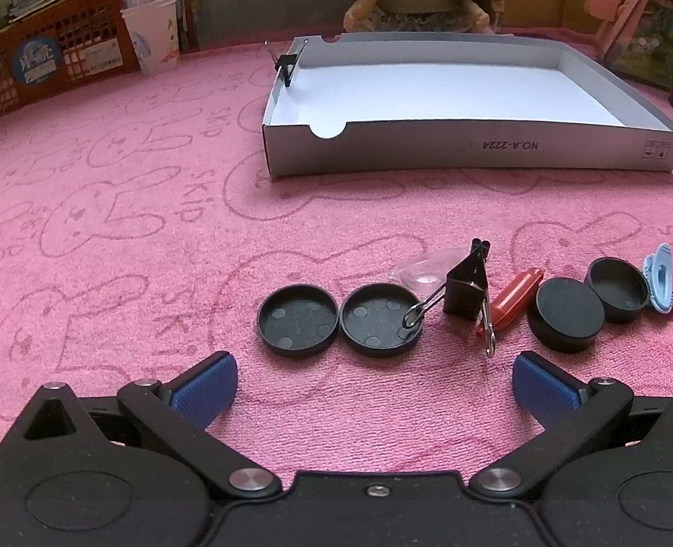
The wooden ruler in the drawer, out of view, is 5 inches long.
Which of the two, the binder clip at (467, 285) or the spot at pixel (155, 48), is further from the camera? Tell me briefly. It would be the spot at pixel (155, 48).
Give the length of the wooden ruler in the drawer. 5 inches
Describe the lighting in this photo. Bright and fairly even.
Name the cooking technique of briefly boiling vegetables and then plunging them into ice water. Blanching
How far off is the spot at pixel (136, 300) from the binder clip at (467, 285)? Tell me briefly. 15.4 cm
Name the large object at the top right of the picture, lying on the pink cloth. It is a shallow, open white cardboard box or lid.
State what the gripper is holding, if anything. Nothing; its jaws are open and empty.
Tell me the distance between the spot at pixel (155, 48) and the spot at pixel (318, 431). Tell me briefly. approx 51.8 cm
